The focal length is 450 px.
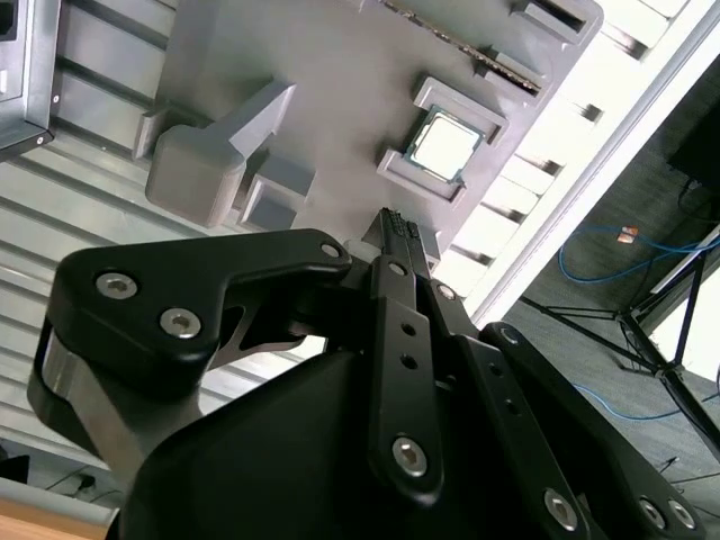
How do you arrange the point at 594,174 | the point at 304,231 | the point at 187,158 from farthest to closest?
the point at 594,174 > the point at 187,158 > the point at 304,231

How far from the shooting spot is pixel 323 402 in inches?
2.95

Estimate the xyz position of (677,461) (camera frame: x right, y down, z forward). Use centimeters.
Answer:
(128.2, 78.2, 177.0)

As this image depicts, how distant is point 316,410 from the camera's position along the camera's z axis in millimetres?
73

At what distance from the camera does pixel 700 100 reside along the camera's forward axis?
1.05 m

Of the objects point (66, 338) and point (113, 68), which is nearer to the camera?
point (66, 338)

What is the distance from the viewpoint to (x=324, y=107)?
27.6 centimetres

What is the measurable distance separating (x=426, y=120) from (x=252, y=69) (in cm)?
10.9

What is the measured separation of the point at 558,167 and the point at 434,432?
0.27 metres

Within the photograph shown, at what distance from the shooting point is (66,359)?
0.07 m

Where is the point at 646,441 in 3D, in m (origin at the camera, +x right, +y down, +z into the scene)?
(1.114, 0.675, 1.706)

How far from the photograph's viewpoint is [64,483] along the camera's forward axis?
1.85 m

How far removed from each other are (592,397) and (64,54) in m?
1.77

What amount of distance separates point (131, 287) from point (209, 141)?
0.317 ft

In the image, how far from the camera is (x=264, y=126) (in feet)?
0.79

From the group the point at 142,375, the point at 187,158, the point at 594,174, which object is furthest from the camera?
the point at 594,174

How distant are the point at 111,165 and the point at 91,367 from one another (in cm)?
28.5

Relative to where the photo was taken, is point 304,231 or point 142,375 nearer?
point 142,375

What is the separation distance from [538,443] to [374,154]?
0.24m

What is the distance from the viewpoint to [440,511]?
64 millimetres

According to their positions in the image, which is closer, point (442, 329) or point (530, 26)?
point (442, 329)

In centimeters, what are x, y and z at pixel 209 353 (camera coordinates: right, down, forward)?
(-2.4, 1.4, 7.2)

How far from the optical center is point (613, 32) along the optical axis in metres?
0.25
